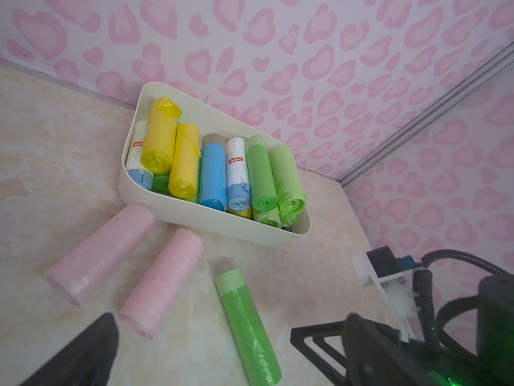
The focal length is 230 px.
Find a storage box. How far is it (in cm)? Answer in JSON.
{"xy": [175, 211], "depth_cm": 34.5}
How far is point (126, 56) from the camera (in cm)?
43.7
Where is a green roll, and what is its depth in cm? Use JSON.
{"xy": [253, 345], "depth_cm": 31.1}
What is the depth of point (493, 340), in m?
0.15
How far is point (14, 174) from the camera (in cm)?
30.6
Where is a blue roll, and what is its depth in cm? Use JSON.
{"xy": [212, 159], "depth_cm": 40.5}
